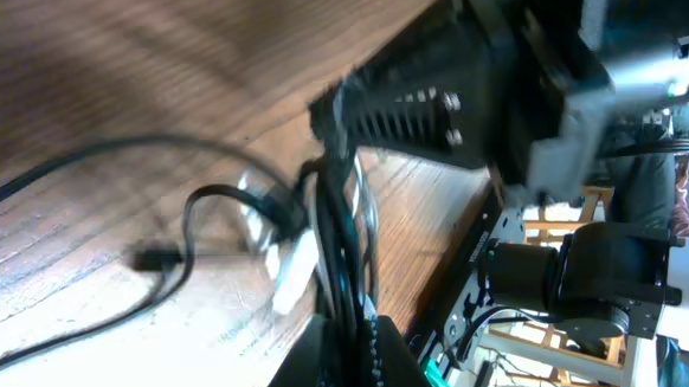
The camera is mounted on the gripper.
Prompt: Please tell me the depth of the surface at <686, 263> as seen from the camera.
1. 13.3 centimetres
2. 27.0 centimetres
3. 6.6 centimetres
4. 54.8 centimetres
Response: 2. 27.0 centimetres

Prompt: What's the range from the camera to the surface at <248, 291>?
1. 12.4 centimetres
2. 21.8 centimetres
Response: 2. 21.8 centimetres

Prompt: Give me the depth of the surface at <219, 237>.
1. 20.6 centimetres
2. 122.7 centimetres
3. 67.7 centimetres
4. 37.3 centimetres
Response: 1. 20.6 centimetres

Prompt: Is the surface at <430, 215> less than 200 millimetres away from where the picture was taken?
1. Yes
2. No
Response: 2. No

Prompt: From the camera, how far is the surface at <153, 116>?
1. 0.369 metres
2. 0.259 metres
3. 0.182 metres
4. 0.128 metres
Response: 3. 0.182 metres

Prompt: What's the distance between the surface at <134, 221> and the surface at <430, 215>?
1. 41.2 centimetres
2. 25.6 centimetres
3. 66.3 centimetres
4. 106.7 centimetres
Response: 2. 25.6 centimetres

